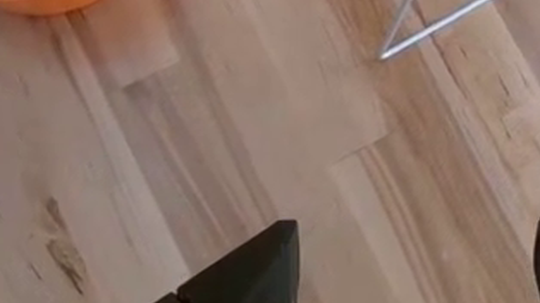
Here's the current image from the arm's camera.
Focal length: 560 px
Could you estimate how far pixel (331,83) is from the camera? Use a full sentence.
The camera is separated from pixel (331,83) by 313 millimeters.
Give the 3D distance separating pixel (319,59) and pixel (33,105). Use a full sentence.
The vector from pixel (319,59) to pixel (33,105) has a length of 152 millimeters.
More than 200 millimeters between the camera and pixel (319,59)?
Yes.
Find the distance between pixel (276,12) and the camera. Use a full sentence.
In this image, the depth of pixel (276,12) is roughly 322 millimeters.
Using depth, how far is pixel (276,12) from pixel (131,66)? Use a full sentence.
Pixel (131,66) lies at a distance from pixel (276,12) of about 84 millimeters.
